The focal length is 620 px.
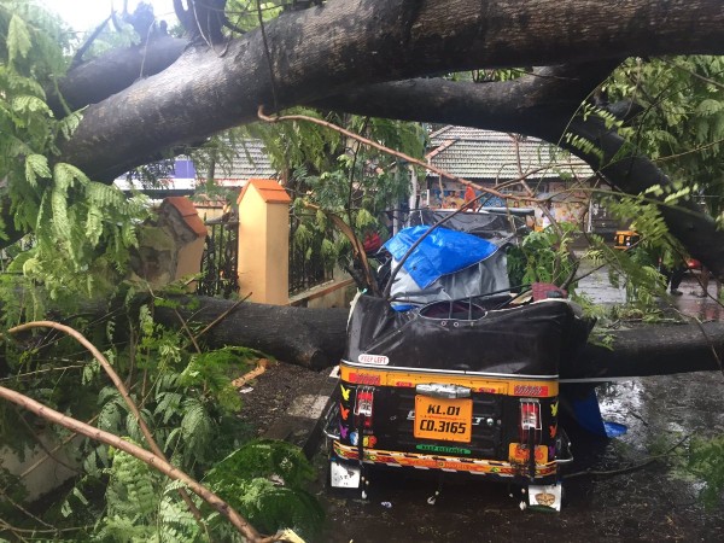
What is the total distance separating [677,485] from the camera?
4891mm

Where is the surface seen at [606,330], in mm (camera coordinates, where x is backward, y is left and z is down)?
(-5246, -2064, 494)

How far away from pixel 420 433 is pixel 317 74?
8.40ft

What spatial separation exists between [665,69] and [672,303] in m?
2.34

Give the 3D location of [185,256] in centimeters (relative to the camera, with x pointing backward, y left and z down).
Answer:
(-601, 171, -15)

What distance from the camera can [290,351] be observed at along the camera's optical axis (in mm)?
4043

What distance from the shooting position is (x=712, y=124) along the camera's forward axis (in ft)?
15.7

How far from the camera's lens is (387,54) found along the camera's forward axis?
2275mm

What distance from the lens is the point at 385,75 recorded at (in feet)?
7.84

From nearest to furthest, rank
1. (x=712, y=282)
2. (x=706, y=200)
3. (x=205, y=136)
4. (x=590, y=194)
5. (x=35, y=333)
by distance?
(x=590, y=194), (x=205, y=136), (x=35, y=333), (x=706, y=200), (x=712, y=282)

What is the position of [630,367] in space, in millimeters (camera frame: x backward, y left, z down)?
(-4848, -2096, 749)

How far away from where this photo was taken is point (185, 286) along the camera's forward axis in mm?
4523

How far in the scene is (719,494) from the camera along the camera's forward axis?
4.32m

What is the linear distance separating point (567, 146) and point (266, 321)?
222cm

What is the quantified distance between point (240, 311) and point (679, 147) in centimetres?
370

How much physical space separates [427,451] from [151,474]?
239cm

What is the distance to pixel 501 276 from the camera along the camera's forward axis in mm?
5426

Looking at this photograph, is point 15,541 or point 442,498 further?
point 442,498

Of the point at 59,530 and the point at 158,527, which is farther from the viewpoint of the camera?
the point at 59,530

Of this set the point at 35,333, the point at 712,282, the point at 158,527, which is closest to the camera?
the point at 158,527

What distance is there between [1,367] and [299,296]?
583cm

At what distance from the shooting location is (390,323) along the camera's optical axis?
420 cm

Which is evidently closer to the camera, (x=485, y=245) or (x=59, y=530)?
(x=59, y=530)
